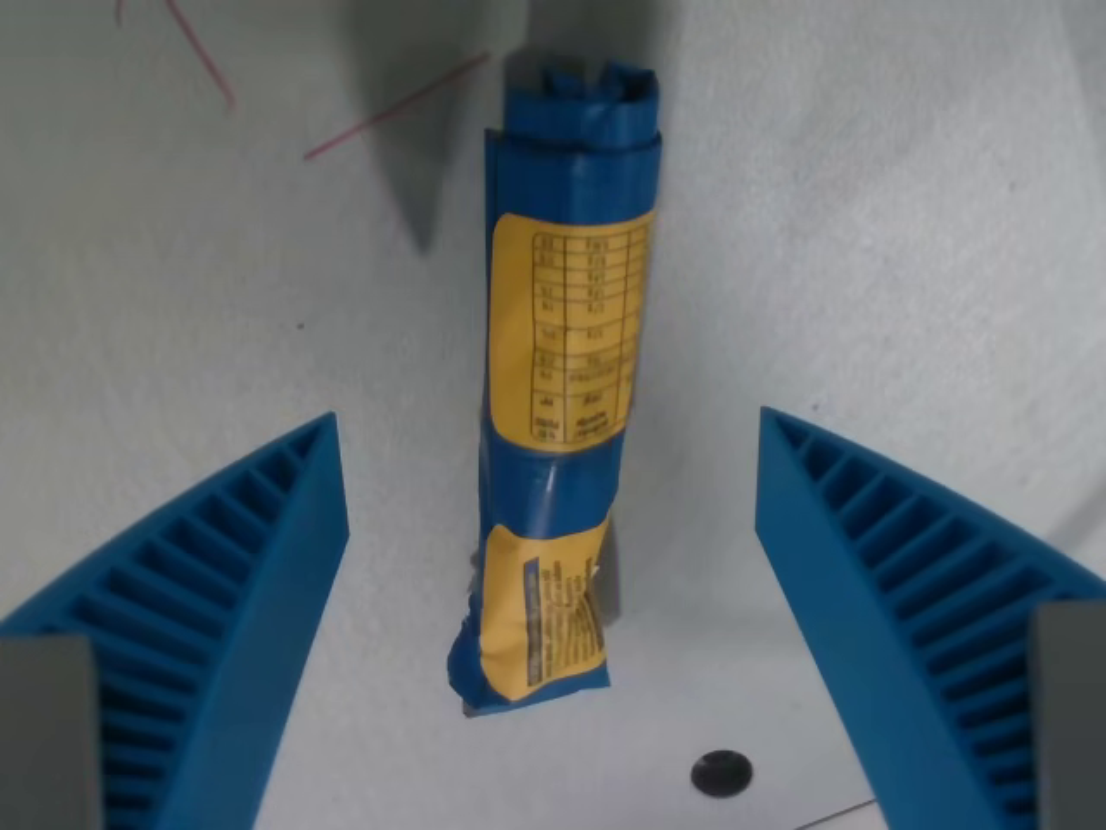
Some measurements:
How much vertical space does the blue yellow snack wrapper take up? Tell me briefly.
I'd say 3.6 centimeters.
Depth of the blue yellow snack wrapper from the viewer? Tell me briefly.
About 19.3 centimeters from the camera.
